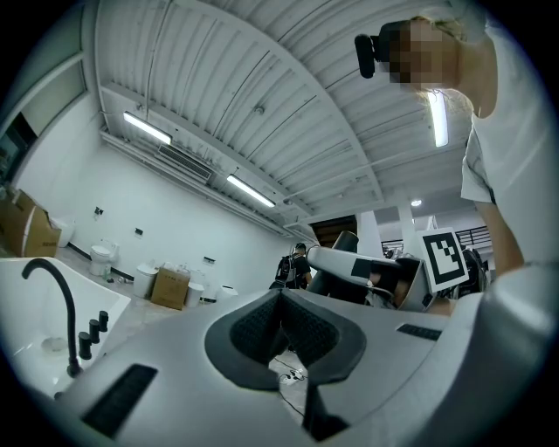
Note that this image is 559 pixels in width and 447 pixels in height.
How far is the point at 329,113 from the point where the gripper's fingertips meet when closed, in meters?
1.952

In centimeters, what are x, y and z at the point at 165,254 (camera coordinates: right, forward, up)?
(-256.7, 240.1, -69.8)

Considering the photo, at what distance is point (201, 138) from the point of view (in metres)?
1.758

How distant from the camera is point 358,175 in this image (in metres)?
2.059

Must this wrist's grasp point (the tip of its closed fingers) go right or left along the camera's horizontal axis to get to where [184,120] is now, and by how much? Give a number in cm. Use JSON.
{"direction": "left", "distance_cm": 157.4}

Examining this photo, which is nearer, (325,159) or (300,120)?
(300,120)

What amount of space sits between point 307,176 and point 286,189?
60.2 cm

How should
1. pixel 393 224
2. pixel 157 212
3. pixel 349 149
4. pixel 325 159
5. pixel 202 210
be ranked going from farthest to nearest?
pixel 393 224
pixel 202 210
pixel 157 212
pixel 325 159
pixel 349 149

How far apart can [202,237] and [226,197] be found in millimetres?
1178

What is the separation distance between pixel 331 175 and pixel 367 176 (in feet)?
2.116

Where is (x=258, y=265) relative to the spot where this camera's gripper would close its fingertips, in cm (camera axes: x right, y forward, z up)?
(-66.2, 384.8, -125.7)

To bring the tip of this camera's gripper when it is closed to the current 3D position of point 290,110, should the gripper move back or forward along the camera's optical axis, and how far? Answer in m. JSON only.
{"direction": "forward", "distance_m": 1.267}

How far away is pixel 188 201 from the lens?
9.513 feet

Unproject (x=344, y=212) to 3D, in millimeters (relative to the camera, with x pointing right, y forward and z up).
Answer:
(1448, 2745, 247)

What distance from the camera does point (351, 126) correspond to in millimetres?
1352

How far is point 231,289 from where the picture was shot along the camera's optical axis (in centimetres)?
304.0

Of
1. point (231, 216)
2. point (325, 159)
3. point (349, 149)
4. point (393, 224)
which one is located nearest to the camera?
point (349, 149)

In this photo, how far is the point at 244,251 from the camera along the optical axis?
3.725 meters

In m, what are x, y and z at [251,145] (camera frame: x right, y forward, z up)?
(-0.457, 2.006, 1.320)

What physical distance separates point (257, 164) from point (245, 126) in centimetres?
78.9

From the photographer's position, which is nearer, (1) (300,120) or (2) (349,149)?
(1) (300,120)

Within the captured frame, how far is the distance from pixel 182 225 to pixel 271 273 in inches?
117.79

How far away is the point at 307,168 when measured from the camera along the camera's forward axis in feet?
7.271

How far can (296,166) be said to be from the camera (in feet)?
7.380

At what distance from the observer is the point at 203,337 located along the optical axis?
6.1cm

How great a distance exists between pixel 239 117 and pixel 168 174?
95.38 inches

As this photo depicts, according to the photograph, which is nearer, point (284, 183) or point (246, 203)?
point (284, 183)
